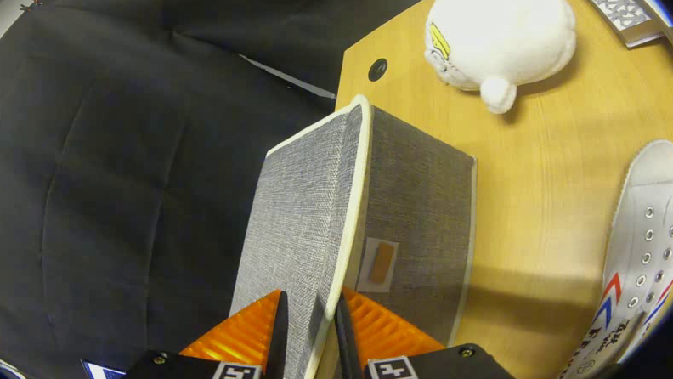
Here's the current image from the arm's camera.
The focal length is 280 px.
Seen from the camera, the black cloth wall at <96, 184> lies at a depth of 65.7cm.
Measured from the camera, the wood table at <546, 176> is 21.8cm away.
Measured from the camera, the box at <423, 218> is 21.8cm away.
Measured in 3D, the distance from the box at <423, 218> to the plush penguin at <495, 23> is 21.4cm.
Between point <507, 48> and point <360, 336>, the one that lies farther from the camera is point <507, 48>.
Along the camera's viewing axis, the plush penguin at <495, 23> is 17.7cm out.
The camera sees point <199, 12> at a depth of 59.9cm.
Point <146, 94> appears at a camera distance of 72.9cm.
